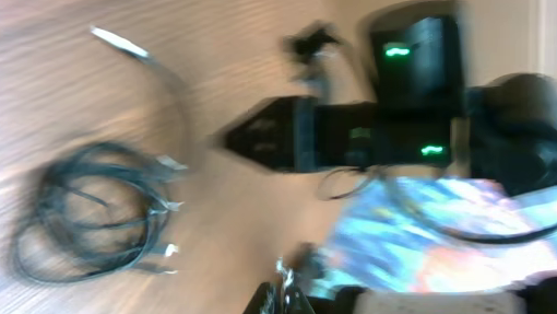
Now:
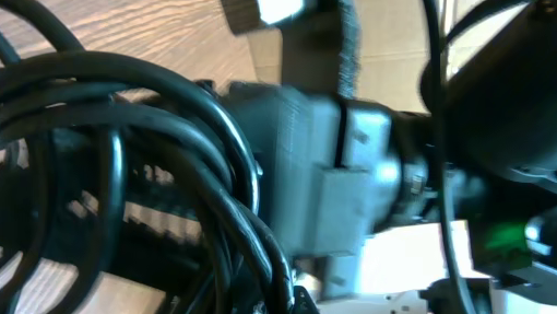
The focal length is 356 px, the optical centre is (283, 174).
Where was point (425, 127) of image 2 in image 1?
moved
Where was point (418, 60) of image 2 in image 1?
hidden
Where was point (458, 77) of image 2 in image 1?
moved
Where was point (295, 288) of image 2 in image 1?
moved
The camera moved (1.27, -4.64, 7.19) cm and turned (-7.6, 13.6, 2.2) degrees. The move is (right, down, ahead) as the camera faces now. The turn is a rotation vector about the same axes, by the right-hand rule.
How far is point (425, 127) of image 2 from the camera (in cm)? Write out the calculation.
Same point in image 1: it moved, so can't triangulate
Depth by eye ≈ 14.7 cm
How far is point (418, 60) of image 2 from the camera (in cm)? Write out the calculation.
Same point in image 1: hidden, so can't triangulate
Depth by eye ≈ 77.6 cm
